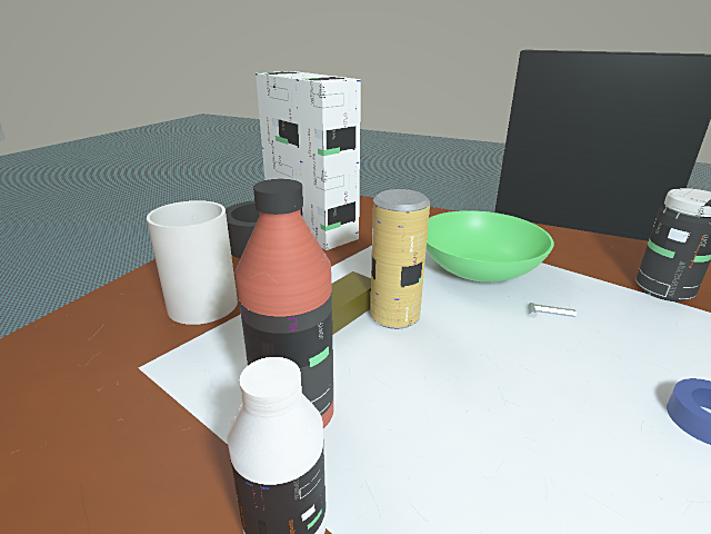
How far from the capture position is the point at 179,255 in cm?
43.2

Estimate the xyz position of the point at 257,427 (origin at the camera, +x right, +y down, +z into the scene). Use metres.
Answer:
(-0.048, 0.079, 0.221)

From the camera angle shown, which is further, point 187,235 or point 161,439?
point 187,235

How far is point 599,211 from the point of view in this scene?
1.589 metres

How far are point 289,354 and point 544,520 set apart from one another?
7.56 inches

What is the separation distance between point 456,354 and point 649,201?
143.0cm

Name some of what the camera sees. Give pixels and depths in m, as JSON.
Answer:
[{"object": "can", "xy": [398, 257], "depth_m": 0.422}, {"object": "bottle", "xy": [278, 452], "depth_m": 0.221}, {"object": "bowl", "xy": [487, 245], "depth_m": 0.622}, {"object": "hex key", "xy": [550, 310], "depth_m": 0.488}]

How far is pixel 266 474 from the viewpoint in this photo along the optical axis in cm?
22.2

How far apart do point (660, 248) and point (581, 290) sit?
0.302 feet

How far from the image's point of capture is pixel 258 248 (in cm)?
28.0

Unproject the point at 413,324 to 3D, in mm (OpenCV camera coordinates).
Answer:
(60, 59, 465)

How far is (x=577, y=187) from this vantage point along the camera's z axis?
158.7cm

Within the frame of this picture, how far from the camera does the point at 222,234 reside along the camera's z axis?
17.79 inches

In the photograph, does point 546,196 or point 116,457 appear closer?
point 116,457

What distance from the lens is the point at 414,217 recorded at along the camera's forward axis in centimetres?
40.5

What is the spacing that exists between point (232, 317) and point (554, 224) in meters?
1.488

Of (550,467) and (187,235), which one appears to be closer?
(550,467)

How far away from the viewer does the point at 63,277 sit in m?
2.079
